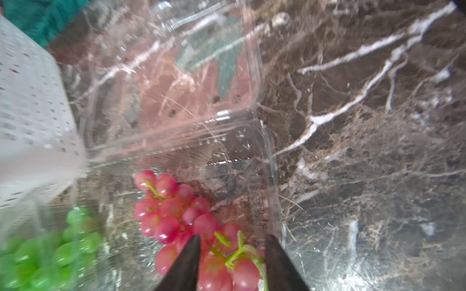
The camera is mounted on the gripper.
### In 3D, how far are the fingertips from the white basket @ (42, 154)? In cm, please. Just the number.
20.5

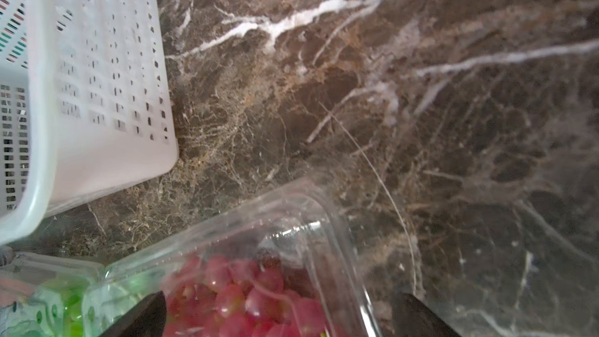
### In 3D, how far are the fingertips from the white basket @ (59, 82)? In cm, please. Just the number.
13.6

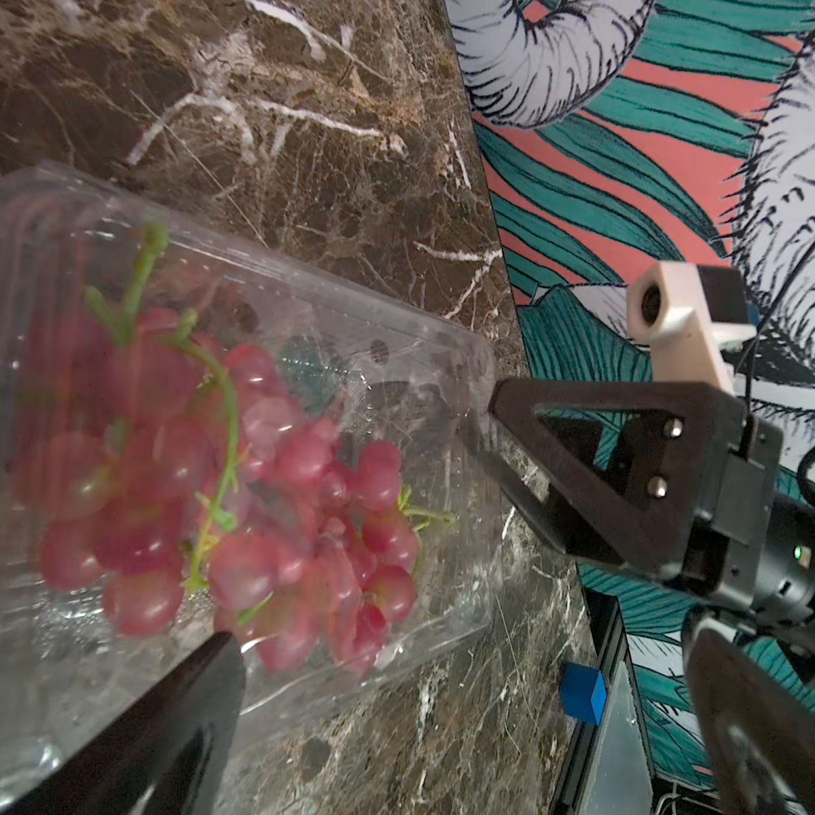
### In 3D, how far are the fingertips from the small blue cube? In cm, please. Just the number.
38.5

